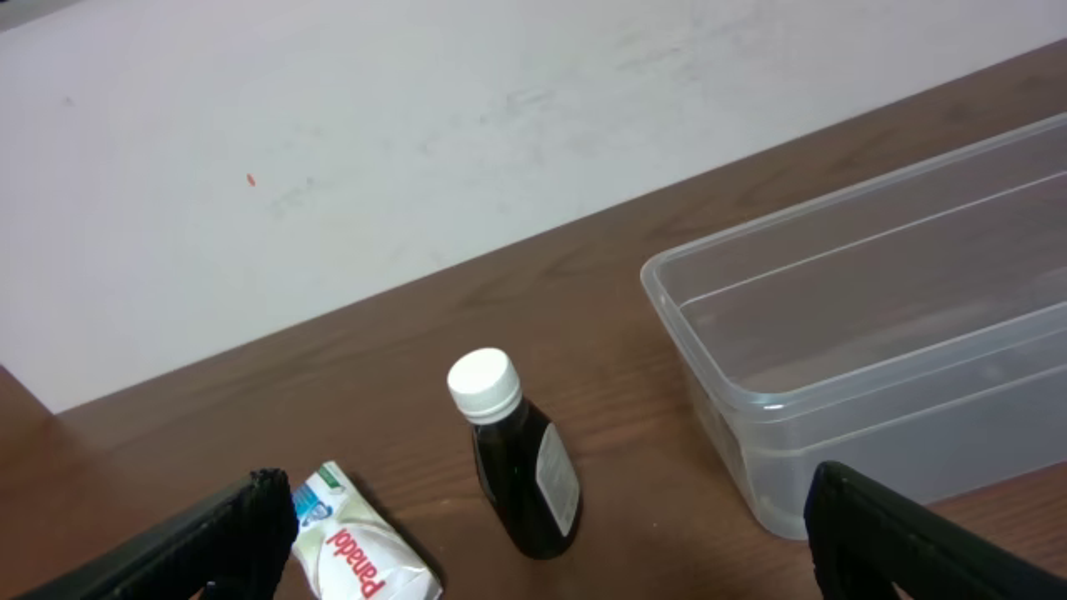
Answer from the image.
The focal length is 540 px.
Reading the picture upward from its lower edge, which comes last, the white packet @ (360, 564) or the white cap @ (484, 377)?
=> The white cap
With y measured upward from the image's bottom edge, is the y of the white packet @ (360, 564) less than the y of the white cap @ (484, 377)?
=> Yes
If x increases rightward in the image, is the image x of the dark bottle @ (527, 475) minus the image x of the white packet @ (360, 564) positive or negative?
=> Positive
If this photo were printed and then turned round through a full circle, which side would the white packet @ (360, 564) be on, right or left?
=> Left
